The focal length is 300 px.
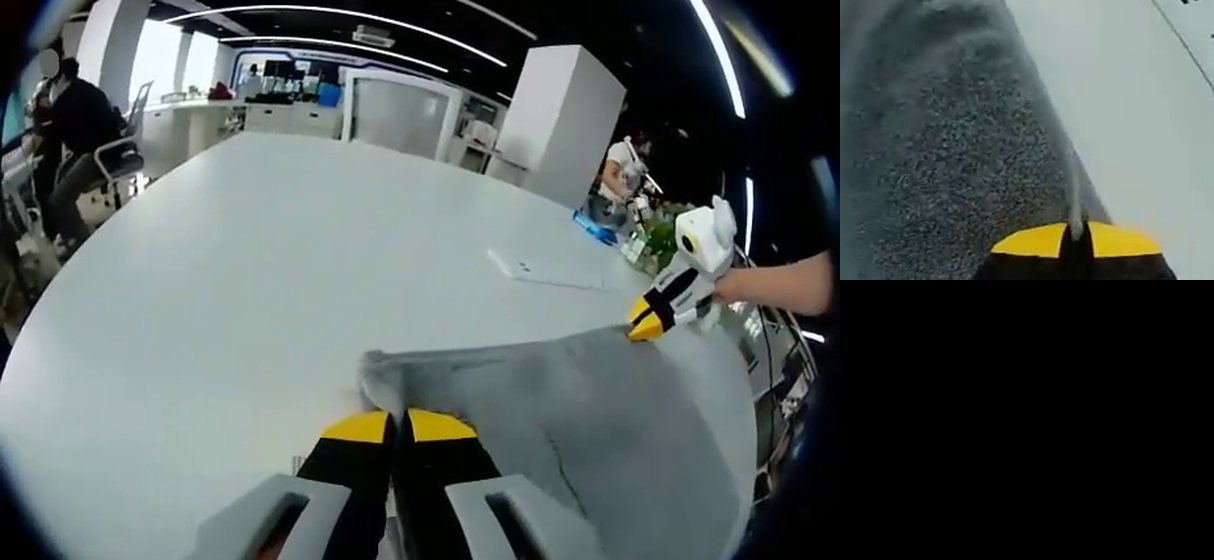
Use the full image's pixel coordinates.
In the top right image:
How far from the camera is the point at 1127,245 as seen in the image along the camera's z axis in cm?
9.2

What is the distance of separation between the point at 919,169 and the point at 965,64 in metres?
0.059

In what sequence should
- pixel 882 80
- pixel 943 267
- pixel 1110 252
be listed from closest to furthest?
pixel 1110 252 → pixel 943 267 → pixel 882 80

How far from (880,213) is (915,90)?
0.067m

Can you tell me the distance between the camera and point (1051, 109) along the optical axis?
14.7 cm

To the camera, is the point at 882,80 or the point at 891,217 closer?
the point at 891,217

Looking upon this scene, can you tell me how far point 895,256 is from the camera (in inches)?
5.09

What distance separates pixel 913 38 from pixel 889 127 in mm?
57

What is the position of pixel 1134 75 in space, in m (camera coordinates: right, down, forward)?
(0.057, -0.034, 0.149)

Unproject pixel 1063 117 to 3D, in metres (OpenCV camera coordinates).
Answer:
(0.018, -0.011, 0.147)

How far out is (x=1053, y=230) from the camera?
106 mm

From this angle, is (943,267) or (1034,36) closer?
(943,267)

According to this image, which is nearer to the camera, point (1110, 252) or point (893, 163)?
point (1110, 252)

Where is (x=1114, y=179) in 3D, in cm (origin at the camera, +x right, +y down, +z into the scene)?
(4.0, 1.9, 13.5)

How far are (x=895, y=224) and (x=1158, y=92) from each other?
5.86 inches

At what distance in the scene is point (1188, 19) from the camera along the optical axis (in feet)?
0.510

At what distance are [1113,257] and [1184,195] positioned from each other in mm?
63

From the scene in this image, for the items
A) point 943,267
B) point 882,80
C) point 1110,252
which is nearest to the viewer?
point 1110,252

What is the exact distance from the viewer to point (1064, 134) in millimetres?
143

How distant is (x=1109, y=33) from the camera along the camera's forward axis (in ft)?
0.523

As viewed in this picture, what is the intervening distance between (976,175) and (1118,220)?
0.067m

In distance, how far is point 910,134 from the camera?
14.7 centimetres

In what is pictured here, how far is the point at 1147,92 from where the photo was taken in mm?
145
